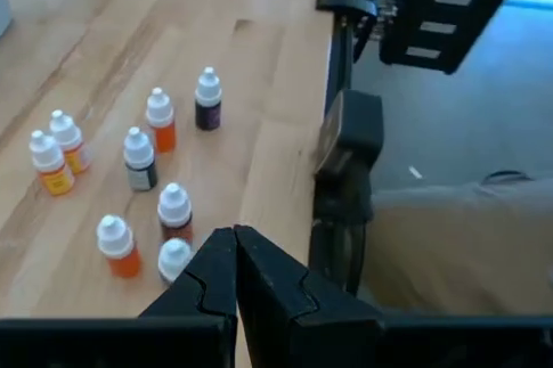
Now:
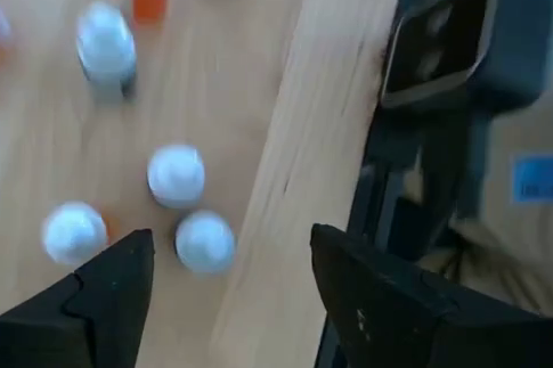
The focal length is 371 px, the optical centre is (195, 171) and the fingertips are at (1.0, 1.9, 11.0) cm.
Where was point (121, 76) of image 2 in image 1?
[145, 165]
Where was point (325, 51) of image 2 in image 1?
[276, 155]
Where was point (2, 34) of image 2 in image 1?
[85, 159]
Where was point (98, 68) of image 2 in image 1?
[133, 159]
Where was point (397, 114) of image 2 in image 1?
[325, 178]
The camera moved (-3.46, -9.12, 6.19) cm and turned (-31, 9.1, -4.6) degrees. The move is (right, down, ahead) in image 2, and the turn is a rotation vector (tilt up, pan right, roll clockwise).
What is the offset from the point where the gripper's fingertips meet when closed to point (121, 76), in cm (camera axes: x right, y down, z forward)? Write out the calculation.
Same point in image 1: (145, 165)
Lens distortion: small
With the camera's turn undone = (145, 165) rotated by (31, -9.1, 4.6) degrees = (76, -74)
Parallax in y = -74 - 76 = -150 px
Pixels from centre = -74 - 171 = -245 px
Depth = (focal length * move down - pixels from centre * move ahead) / parallax = (371 * (-9.12) - (-245) * 6.19) / (-150) = (-3383.52 - (-1516.55)) / (-150) = -1866.97 / (-150) = 12.4 cm
Right of the camera = (x - centre x) * depth / focal length = (121 - 195) * 12.4 / 371 = -2.5 cm
Down from the camera = (y - centre y) * depth / focal length = (76 - 171) * 12.4 / 371 = -3.2 cm
From the fingertips = (right, down, depth) - fingertips = (-2.5, -3.2, 12.4) - (1.0, 1.9, 11.0) = (-3.5, -5.1, 1.4) cm
Is that point where the fingertips would close? no
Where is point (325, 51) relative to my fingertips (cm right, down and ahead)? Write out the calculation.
Same point in image 1: (276, 155)
Lens distortion: small
With the camera's turn undone = (276, 155) rotated by (31, -9.1, 4.6) degrees = (234, -65)
Parallax in y = -65 - 51 = -116 px
Pixels from centre = -65 - 171 = -236 px
Depth = (focal length * move down - pixels from centre * move ahead) / parallax = (371 * (-9.12) - (-236) * 6.19) / (-116) = (-3383.52 - (-1460.84)) / (-116) = -1922.68 / (-116) = 16.6 cm
Right of the camera = (x - centre x) * depth / focal length = (325 - 195) * 16.6 / 371 = 5.8 cm
Down from the camera = (y - centre y) * depth / focal length = (51 - 171) * 16.6 / 371 = -5.4 cm
From the fingertips = (right, down, depth) - fingertips = (5.8, -5.4, 16.6) - (1.0, 1.9, 11.0) = (4.8, -7.3, 5.6) cm
Is that point where the fingertips would close? no
